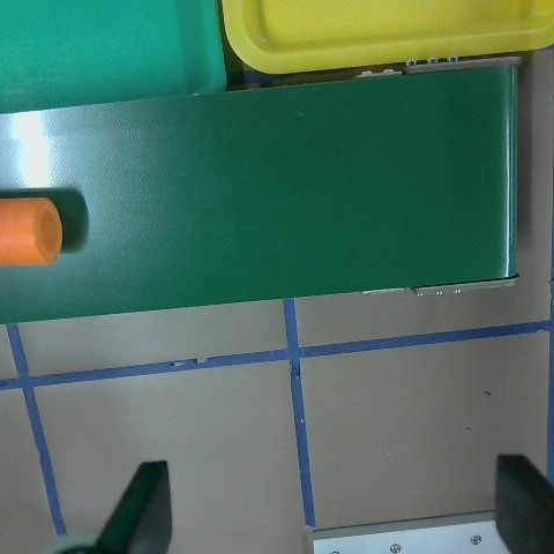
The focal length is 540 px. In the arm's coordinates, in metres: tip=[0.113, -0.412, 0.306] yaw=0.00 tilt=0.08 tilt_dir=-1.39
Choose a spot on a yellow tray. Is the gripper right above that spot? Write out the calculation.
Yellow tray: pixel (278, 35)
Spot straight below the gripper: (301, 293)
Offset right in the picture ≈ -0.013 m
Offset up in the picture ≈ 0.195 m
Picture right, in the arm's axes = (cos(yaw), sin(yaw)) = (cos(0.00), sin(0.00)) = (1.000, 0.000)
Picture up, in the arm's axes = (-sin(yaw), cos(yaw)) = (0.000, 1.000)
Move = offset right × picture right + offset up × picture up = -0.013 × (1.000, 0.000) + 0.195 × (0.000, 1.000) = (-0.013, 0.195) m
Target = tip + move = (0.113, -0.412) + (-0.013, 0.195) = (0.100, -0.217) m
Distance to move = √((-0.013)² + 0.195²) = 0.195 m
Lined up (within 0.02 m)? 0.195 ≥ 0.02, so no
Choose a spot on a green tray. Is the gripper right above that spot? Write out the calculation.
Green tray: pixel (362, 184)
Spot straight below the gripper: (301, 293)
Offset right in the picture ≈ 0.045 m
Offset up in the picture ≈ 0.080 m
Picture right, in the arm's axes = (cos(yaw), sin(yaw)) = (cos(0.00), sin(0.00)) = (1.000, 0.000)
Picture up, in the arm's axes = (-sin(yaw), cos(yaw)) = (0.000, 1.000)
Move = offset right × picture right + offset up × picture up = 0.045 × (1.000, 0.000) + 0.080 × (0.000, 1.000) = (0.045, 0.080) m
Target = tip + move = (0.113, -0.412) + (0.045, 0.080) = (0.158, -0.332) m
Distance to move = √(0.045² + 0.080²) = 0.092 m
Lined up (within 0.02 m)? 0.092 ≥ 0.02, so no
